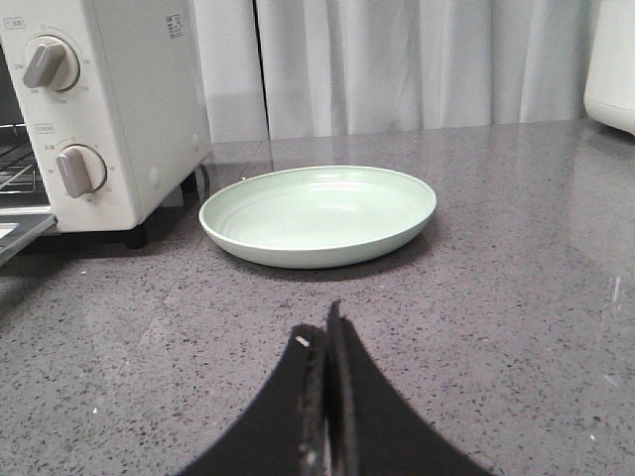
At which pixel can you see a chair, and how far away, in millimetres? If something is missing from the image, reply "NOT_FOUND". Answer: NOT_FOUND
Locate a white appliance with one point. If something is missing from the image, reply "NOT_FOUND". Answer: 613,65
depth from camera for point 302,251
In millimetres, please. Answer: around 322 mm
